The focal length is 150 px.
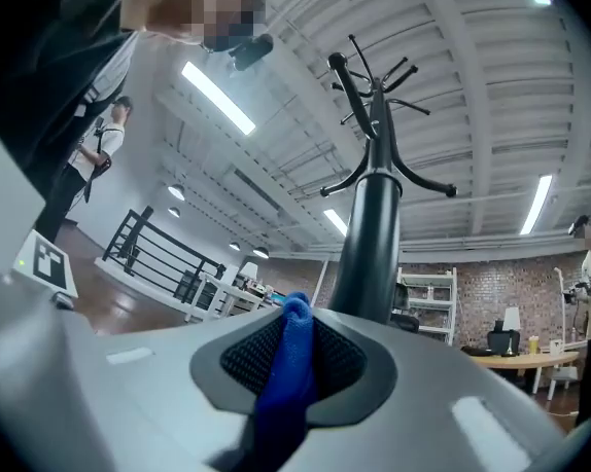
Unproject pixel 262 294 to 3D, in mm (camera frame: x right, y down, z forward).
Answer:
(-536, 940, 2383)

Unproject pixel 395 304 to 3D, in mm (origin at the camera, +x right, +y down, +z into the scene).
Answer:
(648, 451, 858)

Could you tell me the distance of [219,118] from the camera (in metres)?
2.237

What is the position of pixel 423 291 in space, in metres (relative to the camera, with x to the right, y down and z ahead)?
(2.460, 1.084, 2.396)

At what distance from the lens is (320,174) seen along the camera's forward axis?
2666 millimetres

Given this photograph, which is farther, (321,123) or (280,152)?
(280,152)

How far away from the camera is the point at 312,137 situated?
207.8cm

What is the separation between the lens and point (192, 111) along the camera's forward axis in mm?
2091

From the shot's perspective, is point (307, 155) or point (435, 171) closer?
point (435, 171)

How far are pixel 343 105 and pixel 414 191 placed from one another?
1741mm

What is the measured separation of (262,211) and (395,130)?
11.101 feet

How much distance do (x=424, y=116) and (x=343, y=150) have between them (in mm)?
1083

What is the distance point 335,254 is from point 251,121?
3874 mm

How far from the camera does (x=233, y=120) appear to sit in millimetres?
1542

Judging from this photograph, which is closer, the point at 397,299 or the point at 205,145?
the point at 397,299

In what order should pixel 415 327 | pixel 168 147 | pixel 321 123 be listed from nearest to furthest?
pixel 415 327, pixel 321 123, pixel 168 147

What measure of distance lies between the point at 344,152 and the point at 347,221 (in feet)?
6.717

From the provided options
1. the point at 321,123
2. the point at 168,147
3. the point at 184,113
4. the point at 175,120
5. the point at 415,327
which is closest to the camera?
the point at 415,327

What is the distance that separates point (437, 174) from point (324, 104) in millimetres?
1839

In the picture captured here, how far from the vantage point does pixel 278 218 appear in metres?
4.153

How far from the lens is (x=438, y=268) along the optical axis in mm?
2423

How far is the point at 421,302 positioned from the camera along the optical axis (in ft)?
6.466

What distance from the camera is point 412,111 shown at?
3.970ft
